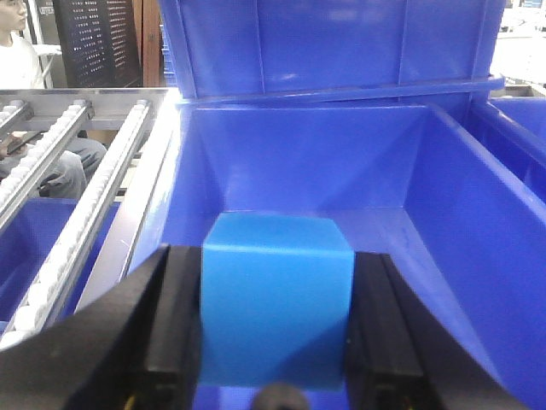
(1) How wide does the hand have to open to take the blue block @ 277,278? Give it in meters. Answer in JSON.
Solution: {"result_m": 0.03}
(2) What's the distance to the blue block @ 277,278 from the camera position? Give it in meters. Answer in JSON.
Solution: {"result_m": 0.10}
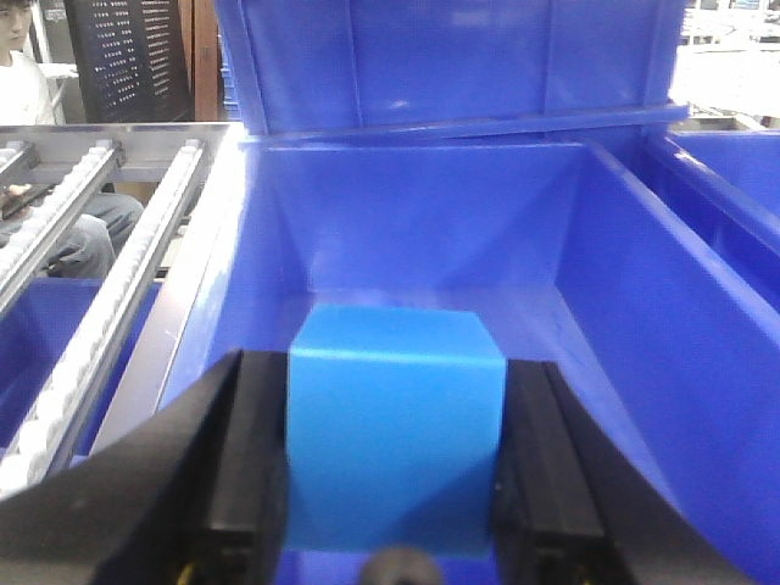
(3) What's the distance to the big blue bin @ 542,238 from the camera position? Give it in meters. Answer in JSON.
Solution: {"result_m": 0.63}
